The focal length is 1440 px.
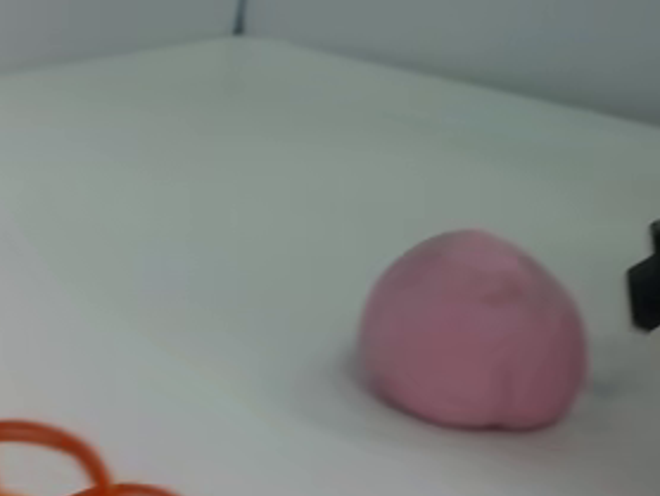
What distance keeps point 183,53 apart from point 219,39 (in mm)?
57

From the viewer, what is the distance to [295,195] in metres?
0.593

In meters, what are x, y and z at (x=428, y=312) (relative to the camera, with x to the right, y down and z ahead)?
(0.027, 0.017, 0.395)

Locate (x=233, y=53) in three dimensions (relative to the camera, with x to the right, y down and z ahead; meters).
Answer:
(-0.057, -0.116, 0.854)

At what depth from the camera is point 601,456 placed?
1.308ft

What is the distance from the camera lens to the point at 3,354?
0.405 meters

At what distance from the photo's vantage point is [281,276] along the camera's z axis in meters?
0.498

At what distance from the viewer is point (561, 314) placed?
401 mm

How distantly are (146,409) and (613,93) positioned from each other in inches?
19.94

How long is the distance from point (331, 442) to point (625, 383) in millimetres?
113

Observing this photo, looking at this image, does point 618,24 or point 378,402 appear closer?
point 378,402

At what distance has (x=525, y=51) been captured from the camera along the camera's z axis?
840 mm

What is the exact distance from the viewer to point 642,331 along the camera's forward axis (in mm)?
454

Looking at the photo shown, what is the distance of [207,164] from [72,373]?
0.229 m

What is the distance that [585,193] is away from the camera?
655mm

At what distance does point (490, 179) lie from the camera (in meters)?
0.660

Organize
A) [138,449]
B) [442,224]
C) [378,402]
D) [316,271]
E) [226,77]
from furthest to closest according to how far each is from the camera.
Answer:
[226,77] → [442,224] → [316,271] → [378,402] → [138,449]

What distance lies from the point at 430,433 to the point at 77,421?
0.313 ft

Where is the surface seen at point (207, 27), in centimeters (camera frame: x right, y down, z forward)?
(-7.5, -13.5, 87.3)

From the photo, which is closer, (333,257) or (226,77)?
(333,257)

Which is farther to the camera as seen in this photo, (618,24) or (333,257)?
(618,24)

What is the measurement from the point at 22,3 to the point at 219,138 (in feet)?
0.453

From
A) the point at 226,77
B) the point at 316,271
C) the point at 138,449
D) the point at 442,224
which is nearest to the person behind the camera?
the point at 138,449
